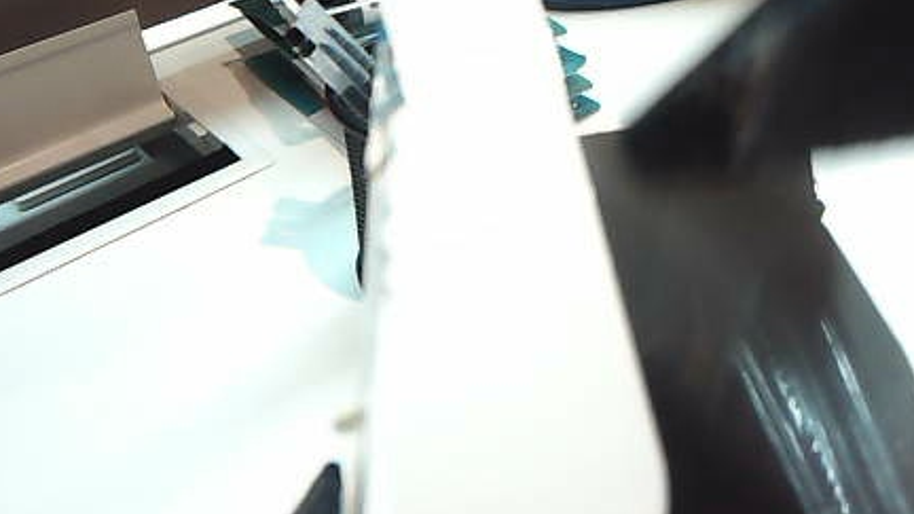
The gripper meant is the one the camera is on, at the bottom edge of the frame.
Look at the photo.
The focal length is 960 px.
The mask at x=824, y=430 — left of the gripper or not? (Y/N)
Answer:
N.
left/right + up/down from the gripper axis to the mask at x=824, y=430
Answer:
7.4cm to the right, 5.1cm down.
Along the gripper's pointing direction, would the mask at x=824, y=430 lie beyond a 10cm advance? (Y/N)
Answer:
N.
